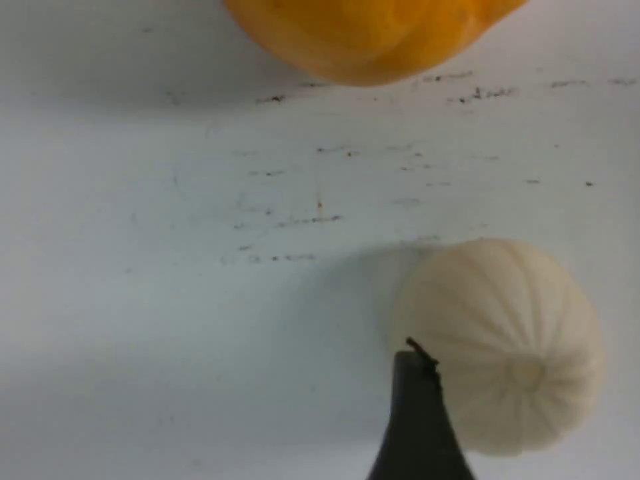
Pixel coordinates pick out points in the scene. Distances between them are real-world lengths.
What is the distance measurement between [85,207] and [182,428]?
2.52 inches

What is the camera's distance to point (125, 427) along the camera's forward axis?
0.159 m

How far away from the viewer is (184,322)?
161 millimetres

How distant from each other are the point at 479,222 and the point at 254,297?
0.066m

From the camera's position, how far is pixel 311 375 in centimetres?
16.2

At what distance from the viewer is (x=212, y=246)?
162mm

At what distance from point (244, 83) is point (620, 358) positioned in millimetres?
129

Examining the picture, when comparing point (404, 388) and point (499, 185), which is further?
point (499, 185)

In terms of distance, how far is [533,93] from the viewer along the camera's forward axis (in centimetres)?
17.0

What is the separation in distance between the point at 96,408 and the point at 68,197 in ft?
0.184

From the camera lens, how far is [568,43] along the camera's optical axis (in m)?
0.171

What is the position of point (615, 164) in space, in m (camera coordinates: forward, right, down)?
(0.171, 0.083, -0.021)

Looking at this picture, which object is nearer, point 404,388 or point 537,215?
point 404,388

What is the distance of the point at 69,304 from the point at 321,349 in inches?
2.67

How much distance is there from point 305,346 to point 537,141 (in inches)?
3.40

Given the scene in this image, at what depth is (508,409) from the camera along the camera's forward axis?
0.135 m

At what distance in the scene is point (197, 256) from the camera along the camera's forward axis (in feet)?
0.530

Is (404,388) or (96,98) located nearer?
(404,388)

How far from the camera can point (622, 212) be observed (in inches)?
6.70

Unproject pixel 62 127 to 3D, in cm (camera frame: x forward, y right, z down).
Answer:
(16.1, -6.8, -3.0)

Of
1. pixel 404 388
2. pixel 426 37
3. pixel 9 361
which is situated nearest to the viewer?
pixel 404 388

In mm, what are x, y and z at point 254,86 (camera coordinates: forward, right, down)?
(165, -18, -42)

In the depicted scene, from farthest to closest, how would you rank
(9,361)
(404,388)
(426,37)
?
1. (9,361)
2. (426,37)
3. (404,388)
